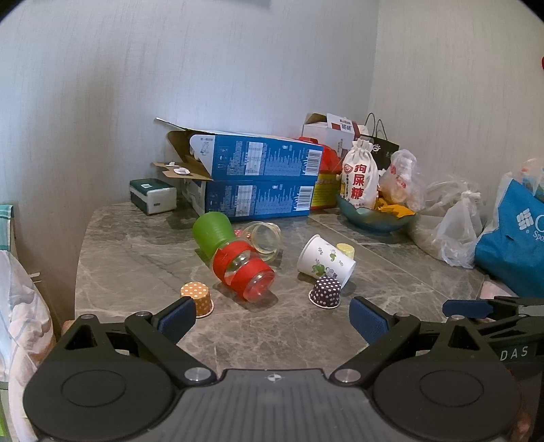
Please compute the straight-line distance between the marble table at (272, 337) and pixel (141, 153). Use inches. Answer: 24.4 inches
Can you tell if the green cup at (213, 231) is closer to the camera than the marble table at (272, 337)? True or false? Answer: False
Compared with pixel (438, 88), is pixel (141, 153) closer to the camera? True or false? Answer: True
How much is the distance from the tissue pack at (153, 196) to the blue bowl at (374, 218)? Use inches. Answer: 21.8 inches
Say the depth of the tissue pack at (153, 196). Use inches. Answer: 22.3 inches
